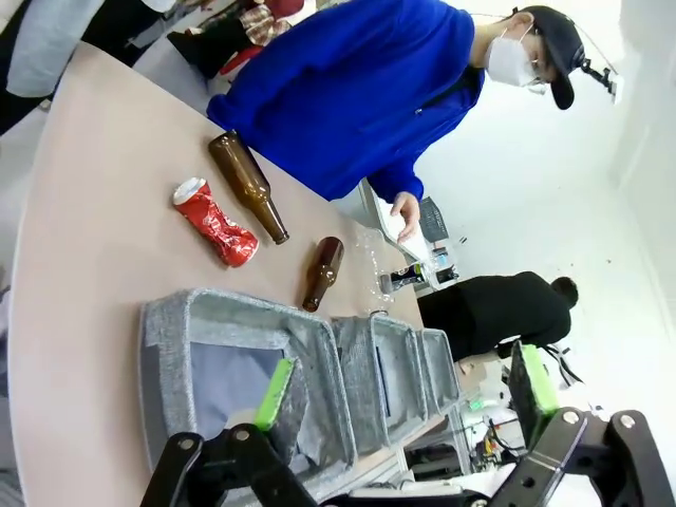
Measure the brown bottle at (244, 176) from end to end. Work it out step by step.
Physical size ≈ 19.2 cm
Endpoints: (220, 135), (283, 242)
Apparent size = sqrt((283 - 220)^2 + (242 - 135)^2) = 124 px
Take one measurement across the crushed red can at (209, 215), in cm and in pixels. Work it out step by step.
Physical size ≈ 13.1 cm
Endpoints: (181, 183), (248, 260)
Apparent size = sqrt((248 - 181)^2 + (260 - 183)^2) = 102 px
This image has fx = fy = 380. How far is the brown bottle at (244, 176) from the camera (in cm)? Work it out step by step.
Distance from the camera = focal length * physical size / apparent size = 380 * 19.2 / 124 = 58.8 cm
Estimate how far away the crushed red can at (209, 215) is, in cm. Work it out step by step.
Distance from the camera = focal length * physical size / apparent size = 380 * 13.1 / 102 = 48.8 cm
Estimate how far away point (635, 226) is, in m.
2.729
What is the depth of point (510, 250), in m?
3.314
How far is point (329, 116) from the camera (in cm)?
73.7
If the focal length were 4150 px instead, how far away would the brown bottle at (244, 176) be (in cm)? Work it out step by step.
Distance from the camera = focal length * physical size / apparent size = 4150 * 19.2 / 124 = 642.6 cm
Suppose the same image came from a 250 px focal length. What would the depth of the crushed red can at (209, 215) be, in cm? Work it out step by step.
Distance from the camera = focal length * physical size / apparent size = 250 * 13.1 / 102 = 32.1 cm
